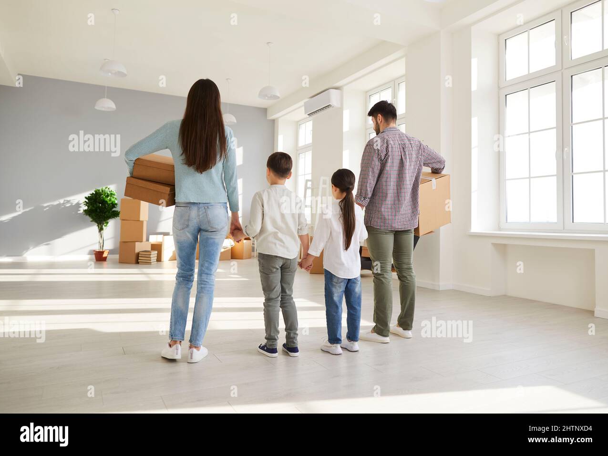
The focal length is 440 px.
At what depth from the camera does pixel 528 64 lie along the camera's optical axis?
4.17m

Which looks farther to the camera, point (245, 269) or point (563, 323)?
point (245, 269)

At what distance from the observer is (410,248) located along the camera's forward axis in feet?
8.43

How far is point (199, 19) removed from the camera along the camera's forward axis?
509cm

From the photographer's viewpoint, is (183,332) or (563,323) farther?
(563,323)

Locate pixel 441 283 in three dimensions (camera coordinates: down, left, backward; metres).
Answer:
(0.57, -1.41, -4.47)

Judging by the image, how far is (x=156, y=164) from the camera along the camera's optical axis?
210cm

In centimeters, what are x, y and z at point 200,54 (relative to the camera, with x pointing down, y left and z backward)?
(-244, 145, -614)

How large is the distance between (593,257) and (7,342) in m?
4.08

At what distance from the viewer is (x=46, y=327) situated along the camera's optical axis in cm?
271

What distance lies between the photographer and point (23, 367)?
1.97 meters

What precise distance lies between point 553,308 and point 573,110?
66.8 inches

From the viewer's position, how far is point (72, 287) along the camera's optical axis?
428 centimetres

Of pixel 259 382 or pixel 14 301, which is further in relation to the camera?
pixel 14 301

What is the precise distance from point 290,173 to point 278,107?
6.68 meters

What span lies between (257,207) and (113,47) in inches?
203

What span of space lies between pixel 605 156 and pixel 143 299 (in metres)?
3.99

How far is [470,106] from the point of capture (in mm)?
4339

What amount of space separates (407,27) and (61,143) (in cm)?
598

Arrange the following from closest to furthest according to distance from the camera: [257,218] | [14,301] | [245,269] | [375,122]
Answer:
[257,218] → [375,122] → [14,301] → [245,269]

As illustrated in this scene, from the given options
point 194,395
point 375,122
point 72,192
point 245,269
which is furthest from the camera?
point 72,192

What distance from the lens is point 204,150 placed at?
1964 millimetres

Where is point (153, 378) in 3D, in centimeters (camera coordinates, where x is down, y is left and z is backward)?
(63, 63, -183)
